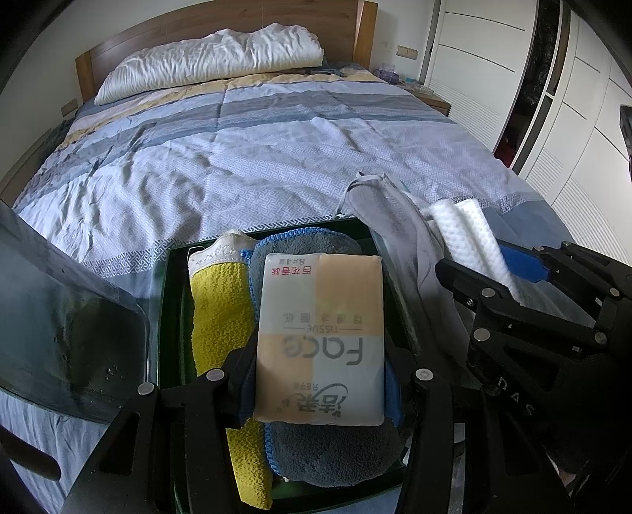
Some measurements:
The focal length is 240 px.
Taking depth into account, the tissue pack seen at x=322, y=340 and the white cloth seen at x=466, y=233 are 10.2 centimeters apart.
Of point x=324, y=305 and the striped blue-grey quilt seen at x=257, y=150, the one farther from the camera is the striped blue-grey quilt seen at x=257, y=150.
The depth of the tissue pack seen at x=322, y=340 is 8.9 centimeters.
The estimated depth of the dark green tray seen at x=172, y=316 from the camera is 17.4 centimeters.
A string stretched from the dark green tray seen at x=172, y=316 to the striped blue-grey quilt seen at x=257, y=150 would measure 28.0 centimeters.
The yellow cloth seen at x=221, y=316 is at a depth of 14.6 centimeters.
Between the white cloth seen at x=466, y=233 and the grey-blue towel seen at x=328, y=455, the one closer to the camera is the grey-blue towel.
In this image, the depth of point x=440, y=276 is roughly 13.5 centimeters.
